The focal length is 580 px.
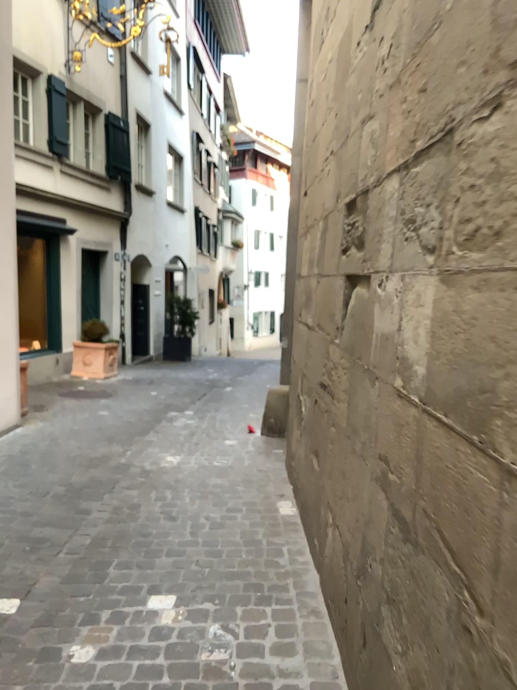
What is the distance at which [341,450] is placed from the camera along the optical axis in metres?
2.17

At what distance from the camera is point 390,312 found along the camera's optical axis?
64.4 inches

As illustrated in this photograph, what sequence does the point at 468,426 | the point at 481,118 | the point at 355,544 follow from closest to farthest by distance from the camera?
the point at 468,426
the point at 481,118
the point at 355,544

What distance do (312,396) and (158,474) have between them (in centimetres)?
147

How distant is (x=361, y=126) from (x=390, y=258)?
2.70ft

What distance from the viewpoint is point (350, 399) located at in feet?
6.94

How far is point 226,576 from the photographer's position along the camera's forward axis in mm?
2566

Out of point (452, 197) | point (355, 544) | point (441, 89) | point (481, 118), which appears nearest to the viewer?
point (481, 118)

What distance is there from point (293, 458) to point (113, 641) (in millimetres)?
1748

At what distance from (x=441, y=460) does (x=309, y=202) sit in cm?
276

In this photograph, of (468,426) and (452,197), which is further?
(452,197)

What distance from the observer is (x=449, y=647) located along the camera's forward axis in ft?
3.50

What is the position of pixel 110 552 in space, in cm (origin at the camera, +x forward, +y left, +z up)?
(282, 72, -105)

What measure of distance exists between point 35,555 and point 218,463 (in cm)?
172

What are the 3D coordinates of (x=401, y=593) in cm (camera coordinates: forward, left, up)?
(137, -34, -61)

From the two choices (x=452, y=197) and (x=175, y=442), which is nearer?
(x=452, y=197)

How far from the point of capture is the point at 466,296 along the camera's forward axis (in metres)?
1.07

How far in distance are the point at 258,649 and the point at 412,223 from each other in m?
1.55

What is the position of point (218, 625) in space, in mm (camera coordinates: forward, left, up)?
(2193, 149, -1090)

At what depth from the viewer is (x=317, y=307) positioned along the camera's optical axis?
3.19 meters

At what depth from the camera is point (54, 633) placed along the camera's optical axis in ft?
7.12

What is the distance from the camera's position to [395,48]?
178 cm

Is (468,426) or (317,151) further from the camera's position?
(317,151)
